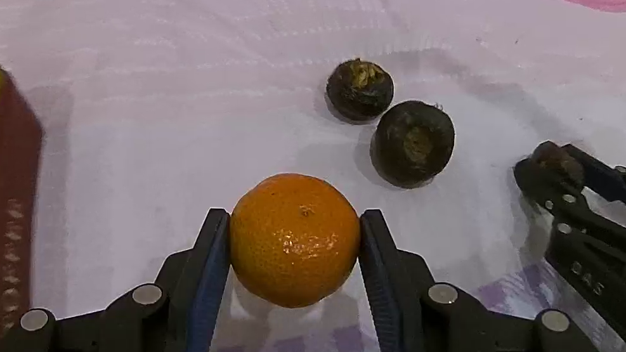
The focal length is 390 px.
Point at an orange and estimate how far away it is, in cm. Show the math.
Pixel: (296, 231)
Edges: (230, 240), (359, 240)
Apparent size = 359 - 230 = 129 px
Physical size ≈ 3.6 cm
Depth = focal length × physical size / apparent size = 390 × 3.6 / 129 = 10.9 cm
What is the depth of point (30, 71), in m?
0.200
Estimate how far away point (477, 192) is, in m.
0.198
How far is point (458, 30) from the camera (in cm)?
27.0
